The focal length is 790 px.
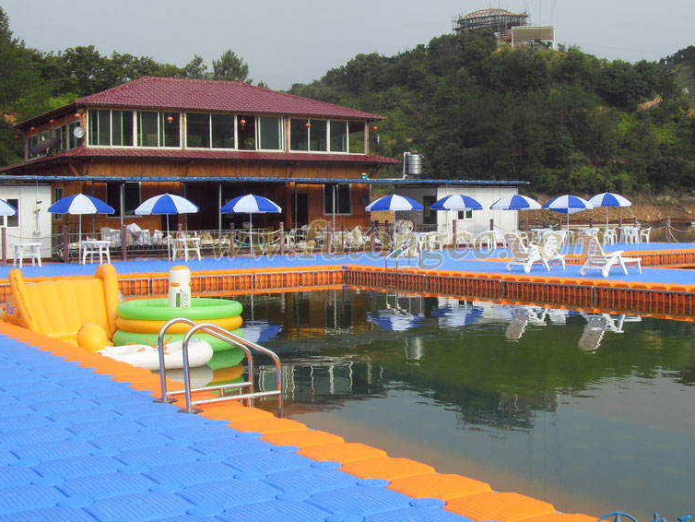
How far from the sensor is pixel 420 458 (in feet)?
21.6

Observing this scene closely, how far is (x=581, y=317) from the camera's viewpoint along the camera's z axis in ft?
44.9

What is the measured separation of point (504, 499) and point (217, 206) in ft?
88.4

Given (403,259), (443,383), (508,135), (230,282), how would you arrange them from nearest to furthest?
(443,383), (230,282), (403,259), (508,135)

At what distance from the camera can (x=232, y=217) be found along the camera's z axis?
94.7 ft

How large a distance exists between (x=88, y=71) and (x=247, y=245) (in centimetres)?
3166

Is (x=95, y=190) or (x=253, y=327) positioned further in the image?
(x=95, y=190)

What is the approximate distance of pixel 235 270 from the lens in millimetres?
18193

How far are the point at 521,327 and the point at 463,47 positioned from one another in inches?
2291

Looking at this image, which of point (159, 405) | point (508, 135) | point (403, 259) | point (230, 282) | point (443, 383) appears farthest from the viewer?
point (508, 135)

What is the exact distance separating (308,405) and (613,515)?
3.99m

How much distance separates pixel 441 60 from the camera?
68880 mm

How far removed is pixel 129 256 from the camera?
888 inches

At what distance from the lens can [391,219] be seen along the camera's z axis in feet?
125

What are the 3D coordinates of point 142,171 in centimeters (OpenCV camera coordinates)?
(-673, -296, 2638)

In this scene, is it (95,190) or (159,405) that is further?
(95,190)

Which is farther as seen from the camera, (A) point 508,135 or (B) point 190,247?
(A) point 508,135

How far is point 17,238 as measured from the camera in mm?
21887

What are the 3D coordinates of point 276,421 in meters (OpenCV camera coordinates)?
(-0.48, 1.08, 5.43)

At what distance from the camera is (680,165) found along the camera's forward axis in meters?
60.0

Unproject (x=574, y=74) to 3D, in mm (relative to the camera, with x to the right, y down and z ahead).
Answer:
(19039, -15649, 65080)

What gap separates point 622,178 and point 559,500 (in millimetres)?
56501

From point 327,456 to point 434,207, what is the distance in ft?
64.3
